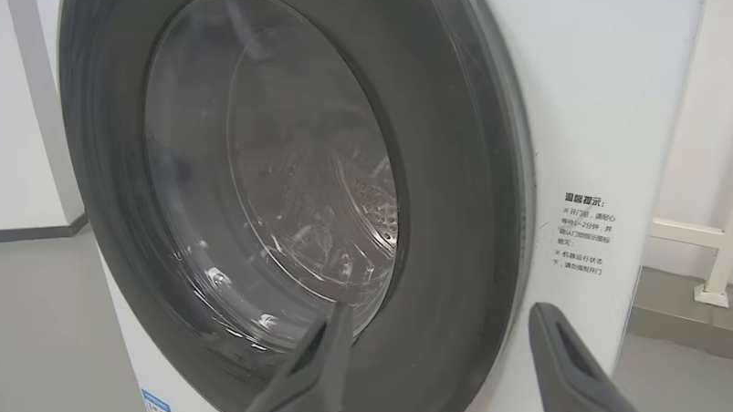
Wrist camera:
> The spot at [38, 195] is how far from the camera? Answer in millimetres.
1595 millimetres, roughly.
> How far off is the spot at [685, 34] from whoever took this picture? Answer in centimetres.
Roughly 19.5 centimetres from the viewpoint.
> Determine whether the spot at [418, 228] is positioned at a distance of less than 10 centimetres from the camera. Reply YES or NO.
NO
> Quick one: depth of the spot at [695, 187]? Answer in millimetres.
It's 934 millimetres away.
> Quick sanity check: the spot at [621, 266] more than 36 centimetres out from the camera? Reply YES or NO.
NO
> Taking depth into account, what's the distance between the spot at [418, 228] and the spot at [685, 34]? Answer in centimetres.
17.2 centimetres or so.
